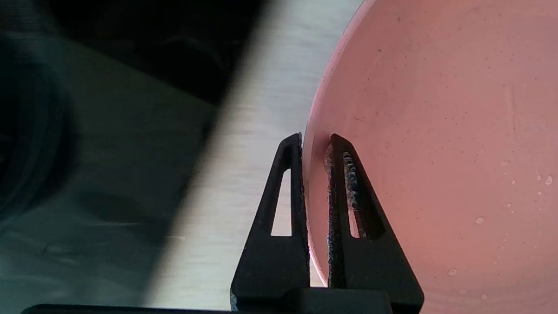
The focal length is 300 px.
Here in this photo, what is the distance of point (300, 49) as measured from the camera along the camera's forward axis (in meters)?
0.153

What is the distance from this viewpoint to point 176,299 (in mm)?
173

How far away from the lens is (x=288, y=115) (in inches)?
6.32

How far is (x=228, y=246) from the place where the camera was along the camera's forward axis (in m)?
0.175

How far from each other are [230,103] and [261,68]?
0.079 feet

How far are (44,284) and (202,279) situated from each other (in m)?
0.075

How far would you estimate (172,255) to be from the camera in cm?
17.8

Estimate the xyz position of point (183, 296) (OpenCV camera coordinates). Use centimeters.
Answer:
(-5.5, 8.0, 17.4)

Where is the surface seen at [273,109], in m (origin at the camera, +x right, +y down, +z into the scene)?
(-0.003, -0.025, 0.160)

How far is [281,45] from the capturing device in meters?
0.153

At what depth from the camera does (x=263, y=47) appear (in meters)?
0.155

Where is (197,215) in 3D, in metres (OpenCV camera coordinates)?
(-0.047, 0.033, 0.175)

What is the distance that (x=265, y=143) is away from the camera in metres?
0.163

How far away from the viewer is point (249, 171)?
167 mm
